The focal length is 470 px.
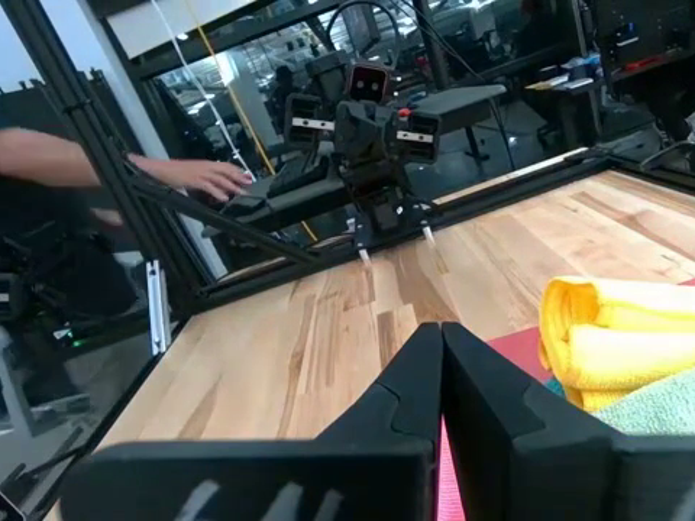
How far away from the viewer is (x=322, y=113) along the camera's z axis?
1.937ft

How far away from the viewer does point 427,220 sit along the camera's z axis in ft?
2.532

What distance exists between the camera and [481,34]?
3297mm

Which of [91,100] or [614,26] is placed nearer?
[91,100]

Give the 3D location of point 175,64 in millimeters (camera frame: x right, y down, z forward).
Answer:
(-1227, -1420, 3543)

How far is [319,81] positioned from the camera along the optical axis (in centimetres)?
63.1

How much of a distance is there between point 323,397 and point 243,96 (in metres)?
3.438

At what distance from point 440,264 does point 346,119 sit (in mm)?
225

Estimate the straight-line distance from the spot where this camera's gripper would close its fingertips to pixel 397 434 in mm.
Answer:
52

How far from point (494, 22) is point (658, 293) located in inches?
142.09

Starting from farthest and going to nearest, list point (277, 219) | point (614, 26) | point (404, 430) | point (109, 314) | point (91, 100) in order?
point (614, 26) > point (277, 219) > point (109, 314) > point (91, 100) > point (404, 430)

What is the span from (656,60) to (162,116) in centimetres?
323.7

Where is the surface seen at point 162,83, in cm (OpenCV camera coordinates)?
(-133.4, -129.7, 359.1)

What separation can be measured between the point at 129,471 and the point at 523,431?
44 millimetres

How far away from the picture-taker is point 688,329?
20.3cm

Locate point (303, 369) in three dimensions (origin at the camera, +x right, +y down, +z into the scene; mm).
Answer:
(-46, 117, 513)

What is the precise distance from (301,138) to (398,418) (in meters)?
0.566

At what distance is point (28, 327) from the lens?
0.835 metres

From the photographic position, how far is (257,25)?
133.24 inches

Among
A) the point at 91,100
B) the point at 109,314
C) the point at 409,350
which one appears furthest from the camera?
the point at 109,314

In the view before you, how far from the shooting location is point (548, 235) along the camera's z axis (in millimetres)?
584

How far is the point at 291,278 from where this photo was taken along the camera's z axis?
79.7 cm

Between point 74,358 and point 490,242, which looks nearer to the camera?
point 490,242

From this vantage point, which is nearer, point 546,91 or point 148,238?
point 148,238

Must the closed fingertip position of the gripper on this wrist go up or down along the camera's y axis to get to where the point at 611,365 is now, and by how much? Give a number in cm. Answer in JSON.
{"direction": "down", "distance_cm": 2.9}

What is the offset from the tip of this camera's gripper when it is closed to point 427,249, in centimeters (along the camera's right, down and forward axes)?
(9.9, -3.5, 58.7)

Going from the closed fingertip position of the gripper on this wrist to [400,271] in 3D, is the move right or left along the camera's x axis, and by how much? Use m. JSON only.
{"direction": "right", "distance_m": 0.053}
